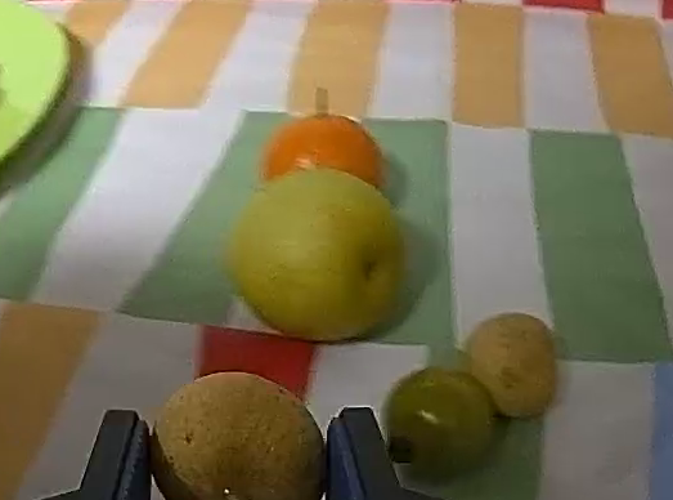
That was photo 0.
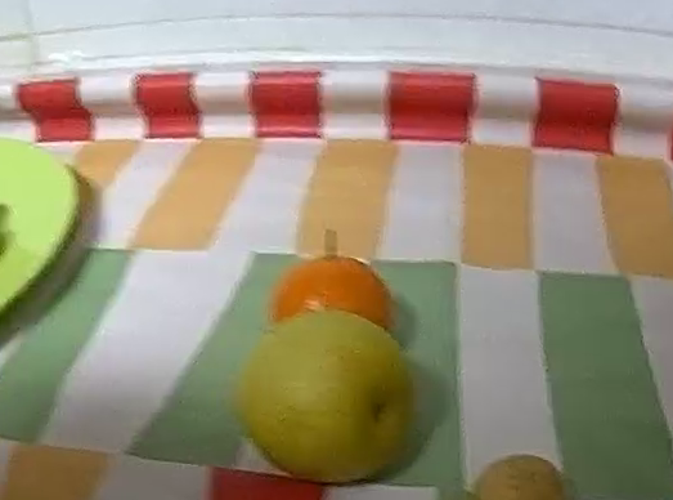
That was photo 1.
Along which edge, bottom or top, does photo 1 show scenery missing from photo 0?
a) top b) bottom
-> a
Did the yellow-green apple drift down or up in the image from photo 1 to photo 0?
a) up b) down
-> a
